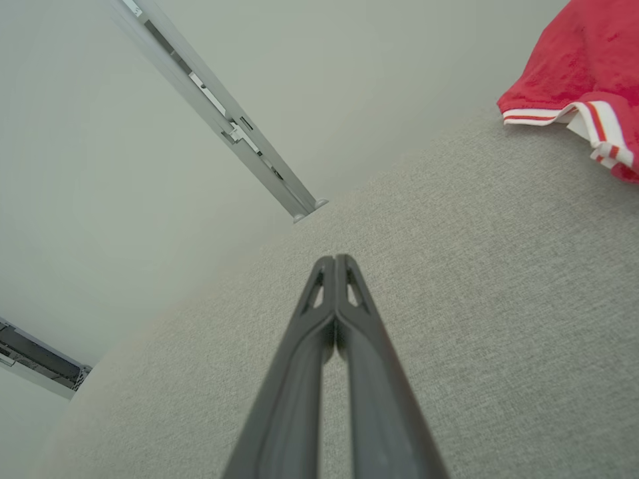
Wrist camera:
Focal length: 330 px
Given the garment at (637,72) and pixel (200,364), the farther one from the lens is pixel (200,364).
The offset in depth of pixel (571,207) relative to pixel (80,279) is -74.2 cm.
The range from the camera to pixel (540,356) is 16.4 cm.
